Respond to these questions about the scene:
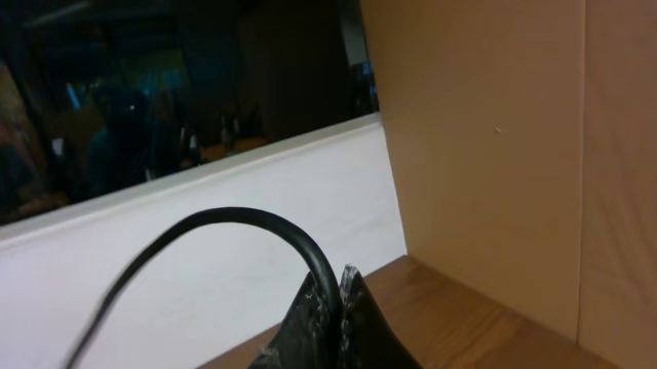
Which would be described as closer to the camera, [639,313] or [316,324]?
[316,324]

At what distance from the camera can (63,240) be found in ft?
1.775

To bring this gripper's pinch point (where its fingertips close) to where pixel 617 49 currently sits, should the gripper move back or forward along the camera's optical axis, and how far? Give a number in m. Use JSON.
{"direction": "forward", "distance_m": 0.281}

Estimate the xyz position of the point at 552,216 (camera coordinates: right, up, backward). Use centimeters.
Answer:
(35.1, -5.2, -51.1)

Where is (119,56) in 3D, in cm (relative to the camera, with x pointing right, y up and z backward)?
(-121.4, 74.5, -194.4)

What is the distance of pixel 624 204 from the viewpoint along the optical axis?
42.6 centimetres

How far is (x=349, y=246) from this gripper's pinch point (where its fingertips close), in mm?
707

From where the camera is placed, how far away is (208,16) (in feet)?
6.832

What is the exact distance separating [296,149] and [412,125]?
244mm

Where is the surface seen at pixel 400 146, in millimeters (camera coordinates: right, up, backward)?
(166, 82, -736)

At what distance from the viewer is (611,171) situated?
42.5 cm

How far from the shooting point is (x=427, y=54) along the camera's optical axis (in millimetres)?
589

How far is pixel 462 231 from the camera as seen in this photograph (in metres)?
0.681

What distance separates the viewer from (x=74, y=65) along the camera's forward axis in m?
1.863

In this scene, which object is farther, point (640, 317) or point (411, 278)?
point (411, 278)

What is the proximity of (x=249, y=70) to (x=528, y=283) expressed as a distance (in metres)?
1.993

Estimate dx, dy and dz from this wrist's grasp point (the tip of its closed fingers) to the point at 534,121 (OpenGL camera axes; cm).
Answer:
(30.2, 12.4, -38.4)

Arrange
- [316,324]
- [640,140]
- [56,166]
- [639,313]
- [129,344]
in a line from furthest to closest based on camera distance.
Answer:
[56,166]
[129,344]
[639,313]
[640,140]
[316,324]

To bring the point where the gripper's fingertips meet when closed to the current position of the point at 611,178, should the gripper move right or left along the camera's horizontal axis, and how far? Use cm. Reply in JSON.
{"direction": "right", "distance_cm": 37.1}

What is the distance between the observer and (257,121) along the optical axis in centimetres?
222.8

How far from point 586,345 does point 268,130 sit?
194.0cm

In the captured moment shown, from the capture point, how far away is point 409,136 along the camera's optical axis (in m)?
0.708

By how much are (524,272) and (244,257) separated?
530 millimetres

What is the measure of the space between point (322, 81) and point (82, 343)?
6.188 ft

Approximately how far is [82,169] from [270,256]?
1.804 m

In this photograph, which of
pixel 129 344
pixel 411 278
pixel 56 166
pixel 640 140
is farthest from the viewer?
pixel 56 166

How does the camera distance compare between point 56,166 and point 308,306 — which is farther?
point 56,166
